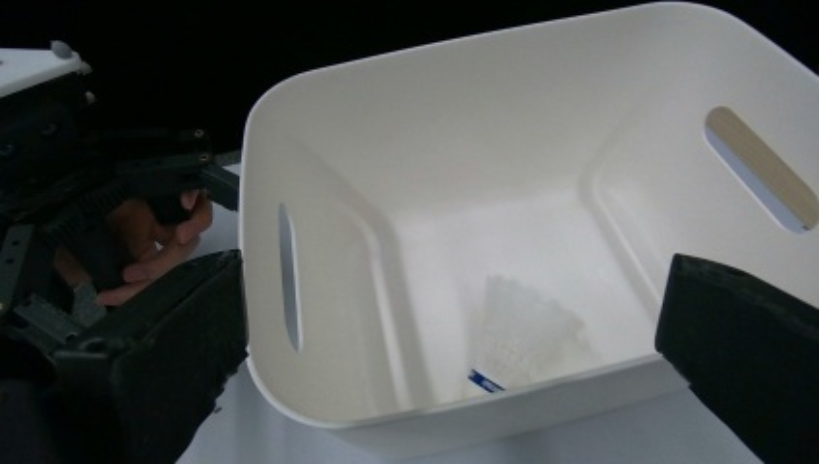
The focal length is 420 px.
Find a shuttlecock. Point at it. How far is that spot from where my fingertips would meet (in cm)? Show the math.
Where the fingertips would meet: at (441, 256), depth: about 11.2 cm
Shuttlecock: at (522, 339), depth: about 28.3 cm
Ahead = object depth - fingertip depth = 28.3 - 11.2 = 17.1 cm
Right of the fingertips: about 6.8 cm
Down from the fingertips: about 6.6 cm
Straight-line distance = sqrt(ahead^2 + right^2 + down^2) = sqrt(17.1^2 + 6.8^2 + 6.6^2) = 19.6 cm
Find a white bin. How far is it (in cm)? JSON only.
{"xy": [319, 126], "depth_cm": 24.8}
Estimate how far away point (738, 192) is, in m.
0.24
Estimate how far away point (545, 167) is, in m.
0.33
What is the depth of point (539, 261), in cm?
31.5
